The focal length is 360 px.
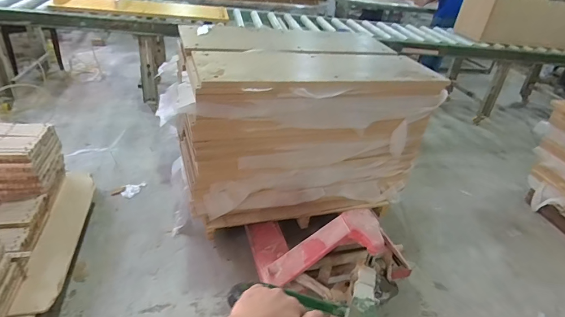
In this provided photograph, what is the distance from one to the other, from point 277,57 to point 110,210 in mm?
1192

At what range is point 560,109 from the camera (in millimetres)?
2060

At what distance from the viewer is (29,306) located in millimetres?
1277

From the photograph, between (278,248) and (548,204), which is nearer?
(278,248)

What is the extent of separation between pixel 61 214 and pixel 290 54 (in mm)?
1339

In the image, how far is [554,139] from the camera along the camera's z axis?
2.23 m

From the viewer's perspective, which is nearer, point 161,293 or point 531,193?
point 161,293

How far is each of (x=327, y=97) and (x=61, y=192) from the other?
1381 mm

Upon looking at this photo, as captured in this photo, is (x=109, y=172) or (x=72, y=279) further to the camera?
(x=109, y=172)

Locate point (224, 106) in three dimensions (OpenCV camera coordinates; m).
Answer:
(-0.232, -0.207, 1.411)

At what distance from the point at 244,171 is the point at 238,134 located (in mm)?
193

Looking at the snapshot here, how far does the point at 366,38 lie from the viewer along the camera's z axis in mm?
2376

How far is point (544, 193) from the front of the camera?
222.5 centimetres

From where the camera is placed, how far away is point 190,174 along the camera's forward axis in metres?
1.65

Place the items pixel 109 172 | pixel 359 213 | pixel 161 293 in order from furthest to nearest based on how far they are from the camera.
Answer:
pixel 109 172 > pixel 161 293 > pixel 359 213

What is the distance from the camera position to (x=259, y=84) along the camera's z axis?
139.6 cm

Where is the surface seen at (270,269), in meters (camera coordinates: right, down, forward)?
(-0.047, 0.455, 1.453)

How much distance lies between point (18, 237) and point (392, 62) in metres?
1.84

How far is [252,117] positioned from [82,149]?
1444 mm

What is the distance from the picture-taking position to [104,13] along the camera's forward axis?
246.3 centimetres

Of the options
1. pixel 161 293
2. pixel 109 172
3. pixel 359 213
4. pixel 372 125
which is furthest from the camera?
pixel 109 172

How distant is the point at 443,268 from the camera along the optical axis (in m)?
1.83

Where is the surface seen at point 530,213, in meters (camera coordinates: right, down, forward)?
(1.601, 0.356, 2.301)
